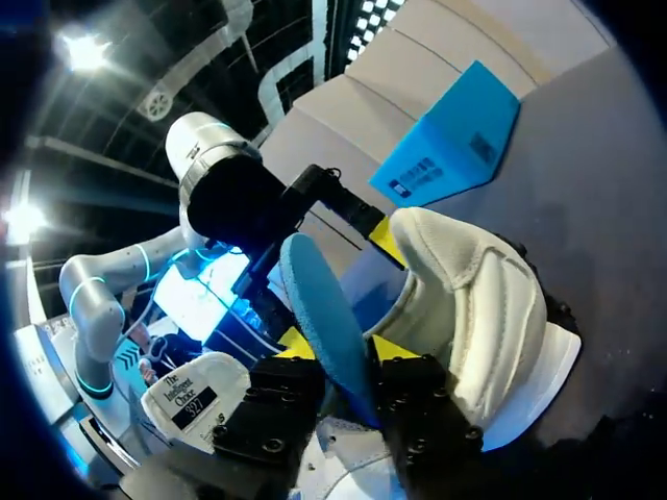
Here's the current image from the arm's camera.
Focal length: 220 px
Seen from the camera, which is farther off, the spot at pixel <402, 231> or the spot at pixel <390, 408>? Format: JSON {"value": "spot at pixel <402, 231>"}
Compare the spot at pixel <236, 345> with the spot at pixel <474, 114>: which one is closer to the camera? Format: JSON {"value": "spot at pixel <474, 114>"}
What distance is the spot at pixel <331, 340> from the camera at, in cm? Format: JSON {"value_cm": 8.7}
the depth at the spot at pixel <325, 86>, in cm? Format: JSON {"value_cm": 163.8}
The spot at pixel <223, 316> closer than 67 cm to the lens? Format: JSON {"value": false}
